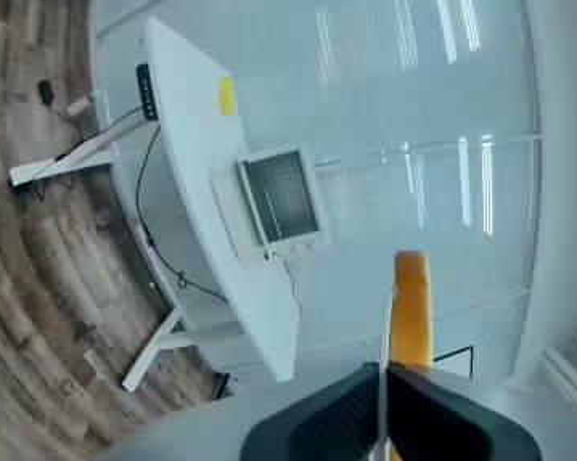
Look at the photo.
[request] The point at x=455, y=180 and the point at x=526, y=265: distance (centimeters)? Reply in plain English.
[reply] Going straight from the point at x=455, y=180 to the point at x=526, y=265 covers 88.1 centimeters.
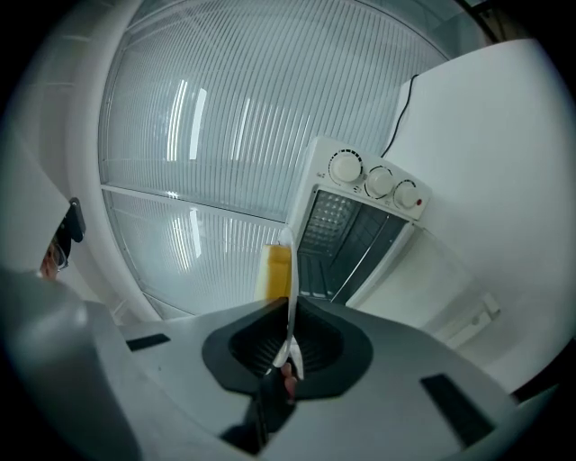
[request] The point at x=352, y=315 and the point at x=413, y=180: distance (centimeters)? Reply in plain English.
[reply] Going straight from the point at x=352, y=315 to the point at x=413, y=180 covers 25.6 centimeters.
